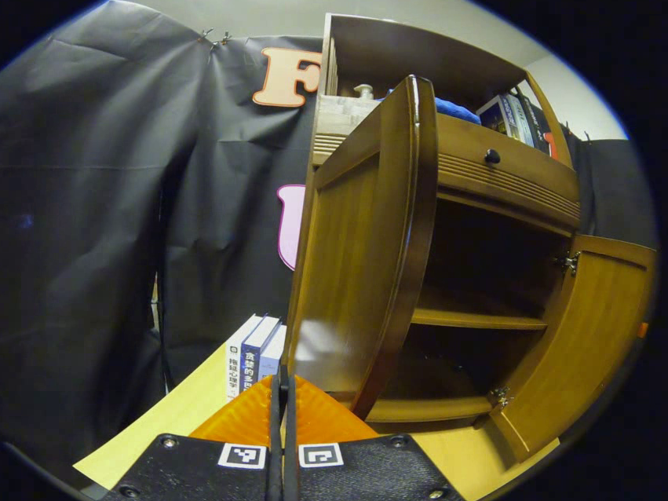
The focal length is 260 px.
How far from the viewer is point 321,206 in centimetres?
33.9

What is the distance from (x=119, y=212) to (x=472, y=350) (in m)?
1.084

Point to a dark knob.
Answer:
(490, 156)

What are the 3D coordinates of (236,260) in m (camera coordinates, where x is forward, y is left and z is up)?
(0.714, 0.292, -0.033)

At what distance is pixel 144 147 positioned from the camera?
419mm

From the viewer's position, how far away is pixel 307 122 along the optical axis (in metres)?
0.696

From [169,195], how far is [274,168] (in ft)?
1.041

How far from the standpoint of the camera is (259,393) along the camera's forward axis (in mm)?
105

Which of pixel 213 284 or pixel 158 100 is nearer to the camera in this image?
pixel 158 100

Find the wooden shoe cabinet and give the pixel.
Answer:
(513, 182)

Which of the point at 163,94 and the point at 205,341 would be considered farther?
the point at 205,341

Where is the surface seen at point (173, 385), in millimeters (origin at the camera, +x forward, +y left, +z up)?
(645, 558, -560)

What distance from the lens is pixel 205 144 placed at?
1.967 ft

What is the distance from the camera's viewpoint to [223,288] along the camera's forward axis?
0.715 metres

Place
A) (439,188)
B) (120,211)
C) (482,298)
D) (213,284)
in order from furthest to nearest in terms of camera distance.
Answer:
(213,284), (482,298), (120,211), (439,188)

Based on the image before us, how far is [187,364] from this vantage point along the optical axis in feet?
2.171

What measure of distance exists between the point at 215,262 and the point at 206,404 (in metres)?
0.454

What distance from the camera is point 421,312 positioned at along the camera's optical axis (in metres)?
0.419

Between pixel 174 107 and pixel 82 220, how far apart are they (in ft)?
1.409
